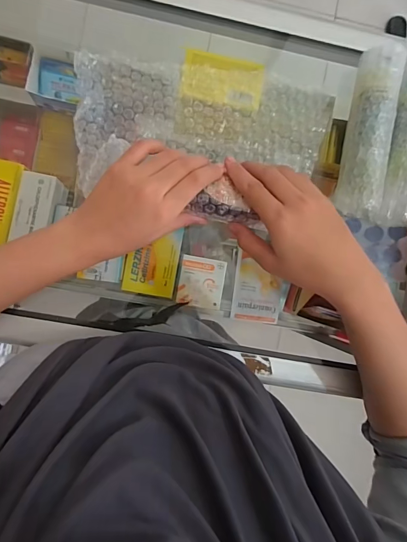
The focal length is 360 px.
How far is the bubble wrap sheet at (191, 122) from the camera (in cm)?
34.6
